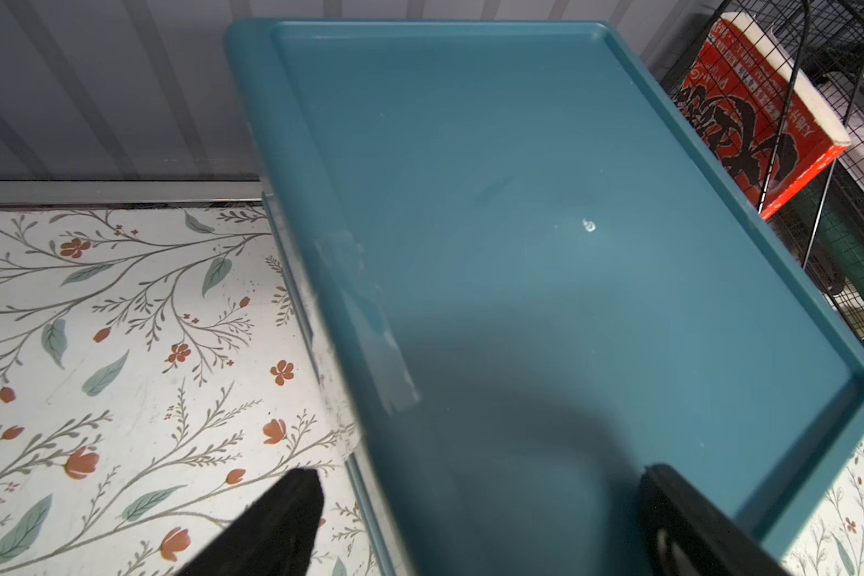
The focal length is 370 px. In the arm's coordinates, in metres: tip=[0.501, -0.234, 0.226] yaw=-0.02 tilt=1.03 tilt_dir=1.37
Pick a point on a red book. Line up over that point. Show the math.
Red book: at (735, 86)
Spot straight below the gripper: (473, 483)
Gap right in the image ≈ 0.233 m
Gap up in the image ≈ 0.278 m
Image right, in the arm's axes = (cos(yaw), sin(yaw)) = (cos(-0.02), sin(-0.02)) = (1.000, -0.020)
Image up, in the arm's axes = (-sin(yaw), cos(yaw)) = (0.020, 1.000)
Move = gap right * image right + gap up * image up = 0.233 * (1.000, -0.020) + 0.278 * (0.020, 1.000) = (0.239, 0.273) m
Target = tip + move = (0.501, -0.234) + (0.239, 0.273) = (0.740, 0.039) m
Distance to move = sqrt(0.239^2 + 0.273^2) = 0.363 m
Lined up to begin with (within 0.02 m)? 0.363 >= 0.02, so no
